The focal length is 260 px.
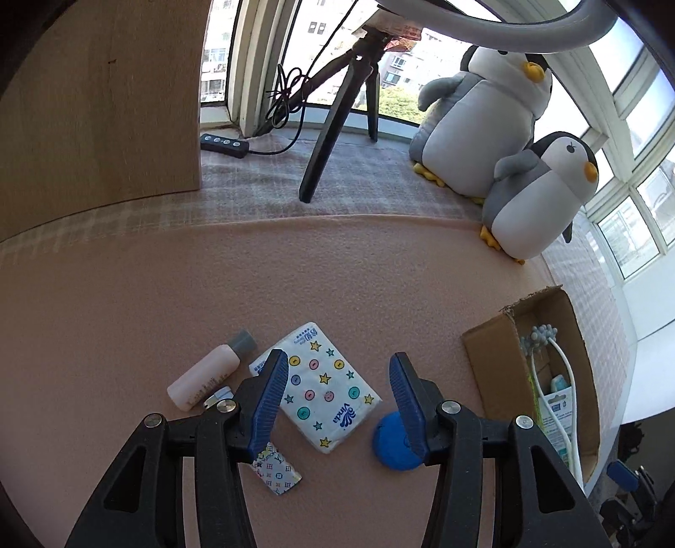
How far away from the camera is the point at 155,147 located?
0.167 meters

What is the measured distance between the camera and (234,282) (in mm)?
195

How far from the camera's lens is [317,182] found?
25.1cm

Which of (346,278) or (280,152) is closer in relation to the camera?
(346,278)

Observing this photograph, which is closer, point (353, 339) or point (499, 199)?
point (353, 339)

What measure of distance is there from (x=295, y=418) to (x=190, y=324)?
103mm

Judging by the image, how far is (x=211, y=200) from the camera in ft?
0.736

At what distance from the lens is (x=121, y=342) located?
0.144m

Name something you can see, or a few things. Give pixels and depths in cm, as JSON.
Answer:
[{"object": "tissue pack", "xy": [325, 386], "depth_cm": 15.3}]

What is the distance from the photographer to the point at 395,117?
372 millimetres

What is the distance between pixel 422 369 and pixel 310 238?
154 mm

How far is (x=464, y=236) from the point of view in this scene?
312mm

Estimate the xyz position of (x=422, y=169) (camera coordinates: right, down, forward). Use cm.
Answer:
(12.6, -17.8, 34.9)

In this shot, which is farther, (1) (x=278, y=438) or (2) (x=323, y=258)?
(2) (x=323, y=258)

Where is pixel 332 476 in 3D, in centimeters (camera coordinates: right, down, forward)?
(-0.5, 13.5, 15.0)

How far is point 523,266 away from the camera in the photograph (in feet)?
1.112

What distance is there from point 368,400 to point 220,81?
399mm

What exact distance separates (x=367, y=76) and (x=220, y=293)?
24.6 centimetres
